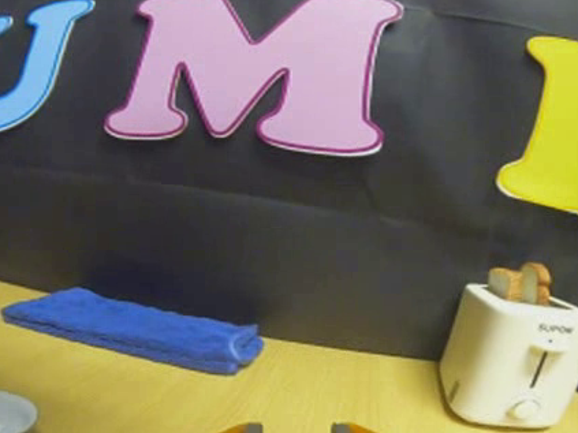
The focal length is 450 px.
Prompt: Find the distance between the toaster @ x=519, y=354 and point x=496, y=157. Tell me briefly.
Response: Around 27.9 cm.

Prompt: For this image, determine the depth of point x=496, y=157. Answer in a sentence.
Response: I'd estimate 48.5 cm.

Prompt: Estimate, in the real 3D scene, the distance from point x=237, y=362 to point x=305, y=260. Answer in a sentence.
Response: That's roughly 17.1 cm.

Prompt: Are the camera and the toaster @ x=519, y=354 separated by more than 50 cm? Return a boolean.
Response: false

Prompt: Checking: how far is point x=237, y=362 from my camera right now? Tell me briefly.
Response: Approximately 46.2 cm.

Prompt: What's the z-distance of point x=305, y=260 from the camera? Tell me briefly.
Response: Maybe 55.1 cm.

Prompt: Depth of point x=380, y=256 from the viewer? Tell me briefly.
Response: Looks like 53.1 cm.

